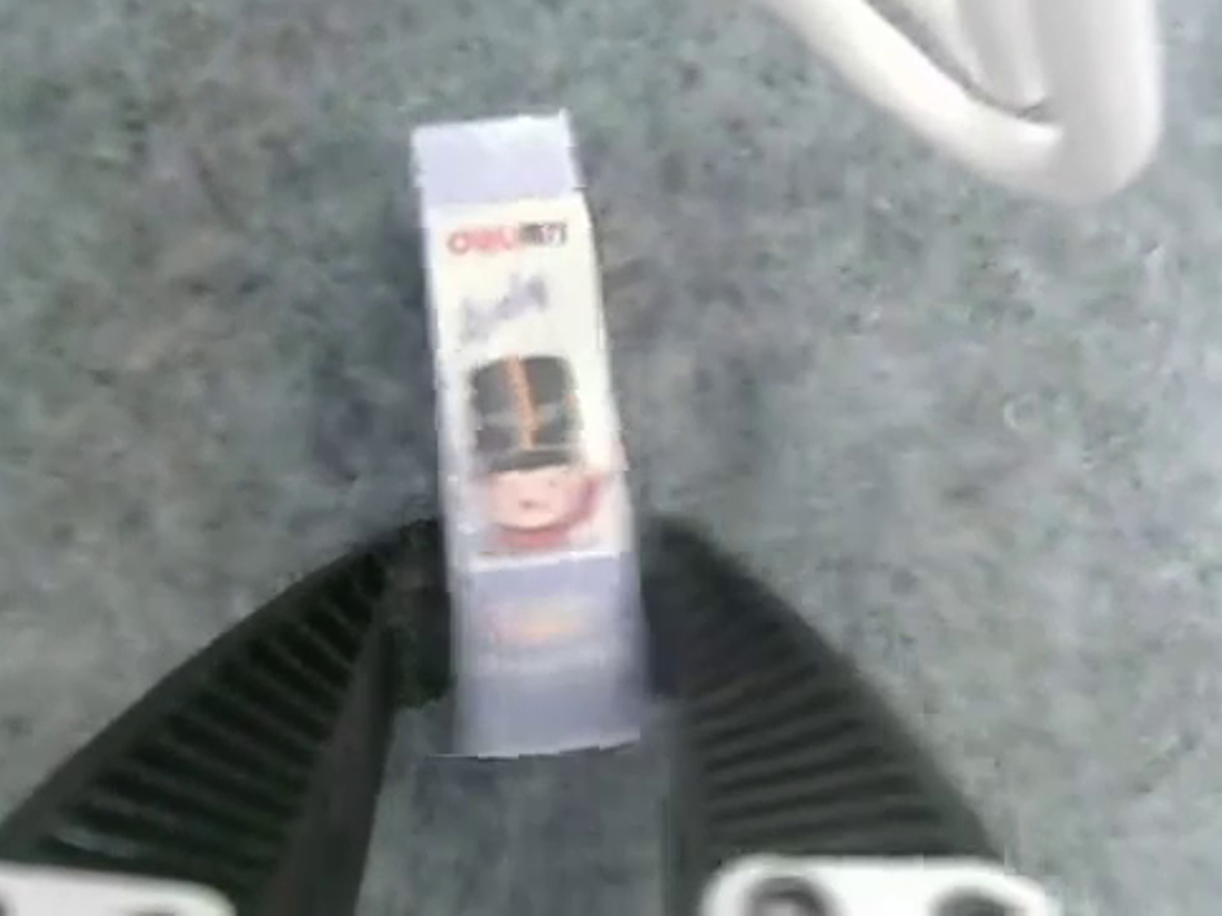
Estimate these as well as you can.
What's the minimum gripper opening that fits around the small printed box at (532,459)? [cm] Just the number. 2
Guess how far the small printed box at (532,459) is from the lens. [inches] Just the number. 5
